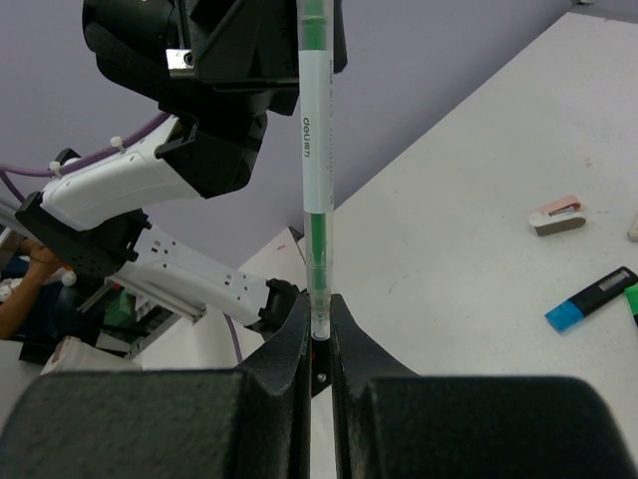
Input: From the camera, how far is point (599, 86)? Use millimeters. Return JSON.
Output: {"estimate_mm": 613}
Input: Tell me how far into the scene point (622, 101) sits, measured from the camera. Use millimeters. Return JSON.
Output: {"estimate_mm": 575}
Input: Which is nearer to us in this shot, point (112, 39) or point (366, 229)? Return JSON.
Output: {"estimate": "point (112, 39)"}
